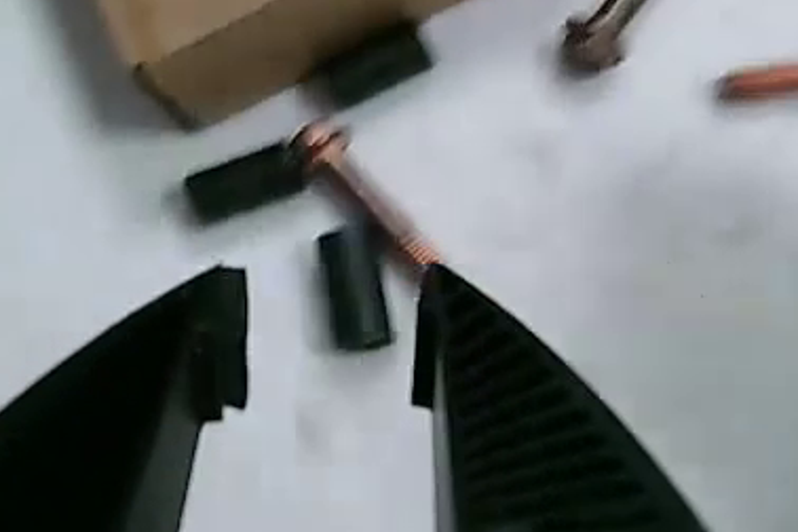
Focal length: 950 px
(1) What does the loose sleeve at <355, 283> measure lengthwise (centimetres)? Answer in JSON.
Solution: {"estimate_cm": 3.6}
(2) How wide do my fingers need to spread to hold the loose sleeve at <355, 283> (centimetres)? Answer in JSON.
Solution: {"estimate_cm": 1.7}
